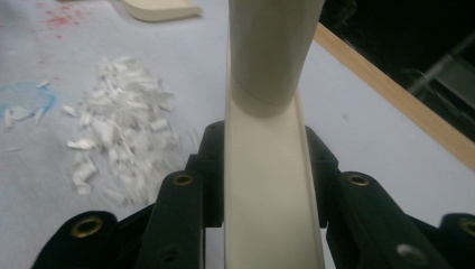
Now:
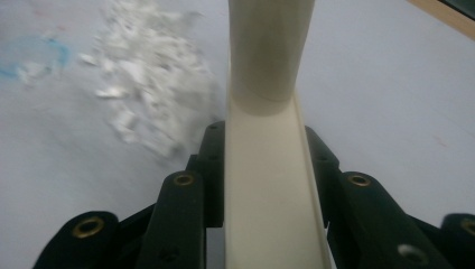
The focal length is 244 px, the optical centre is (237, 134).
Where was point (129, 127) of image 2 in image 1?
[85, 180]
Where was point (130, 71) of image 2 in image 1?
[103, 126]
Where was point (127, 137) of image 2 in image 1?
[80, 189]
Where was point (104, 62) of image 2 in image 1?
[84, 115]
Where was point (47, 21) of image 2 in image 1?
[47, 71]
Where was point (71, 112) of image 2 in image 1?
[38, 157]
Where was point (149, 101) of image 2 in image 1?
[113, 157]
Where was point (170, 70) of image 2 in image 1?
[140, 131]
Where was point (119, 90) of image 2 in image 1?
[88, 142]
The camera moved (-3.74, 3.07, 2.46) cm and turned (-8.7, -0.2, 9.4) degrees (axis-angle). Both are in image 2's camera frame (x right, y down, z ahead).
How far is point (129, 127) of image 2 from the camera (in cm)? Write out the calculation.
Same point in image 1: (85, 180)
Lens distortion: small
Corrected for the turn = (85, 180) rotated by (8.7, 0.2, -9.4) degrees = (96, 166)
Parallax in y = 166 - 127 = 39 px
Pixels from centre = 166 - 134 = 32 px
Depth = (focal length * move down - pixels from centre * move ahead) / parallax = (244 * 3.07 - 32 * 2.46) / 39 = (749.08 - 78.72) / 39 = 670.36 / 39 = 17.2 cm
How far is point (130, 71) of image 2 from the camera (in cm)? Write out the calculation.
Same point in image 1: (103, 126)
Lens distortion: small
Corrected for the turn = (103, 126) rotated by (8.7, 0.2, -9.4) degrees = (100, 111)
Parallax in y = 111 - 71 = 40 px
Pixels from centre = 111 - 134 = -23 px
Depth = (focal length * move down - pixels from centre * move ahead) / parallax = (244 * 3.07 - (-23) * 2.46) / 40 = (749.08 - (-56.58)) / 40 = 805.66 / 40 = 20.1 cm
